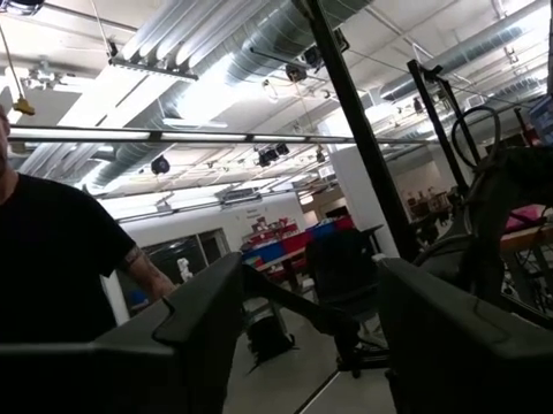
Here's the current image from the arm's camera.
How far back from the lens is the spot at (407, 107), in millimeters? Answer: about 5231 mm
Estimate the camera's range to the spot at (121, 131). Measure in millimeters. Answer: about 2896 mm
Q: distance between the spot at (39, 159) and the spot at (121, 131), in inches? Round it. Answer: about 47 in
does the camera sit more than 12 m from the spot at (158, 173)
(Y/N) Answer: N
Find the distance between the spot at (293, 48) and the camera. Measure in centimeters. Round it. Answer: about 302 cm
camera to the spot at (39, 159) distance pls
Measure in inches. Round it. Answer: about 137 in
